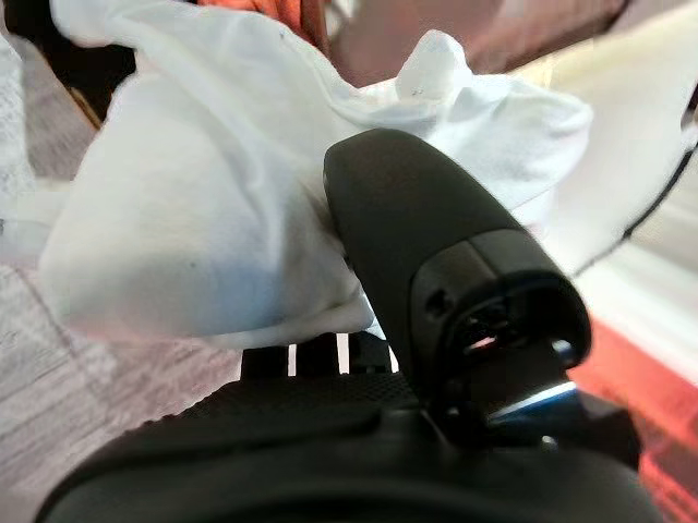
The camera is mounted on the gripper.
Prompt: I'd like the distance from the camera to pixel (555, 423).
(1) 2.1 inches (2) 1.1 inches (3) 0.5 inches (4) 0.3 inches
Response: 1

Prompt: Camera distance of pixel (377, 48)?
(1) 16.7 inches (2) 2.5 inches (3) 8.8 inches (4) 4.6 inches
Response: 1

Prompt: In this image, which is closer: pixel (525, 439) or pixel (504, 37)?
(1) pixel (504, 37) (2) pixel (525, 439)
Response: 2

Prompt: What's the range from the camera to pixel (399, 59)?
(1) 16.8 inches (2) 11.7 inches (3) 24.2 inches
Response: 1

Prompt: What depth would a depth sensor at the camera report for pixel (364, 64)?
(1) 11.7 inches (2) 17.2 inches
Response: 2

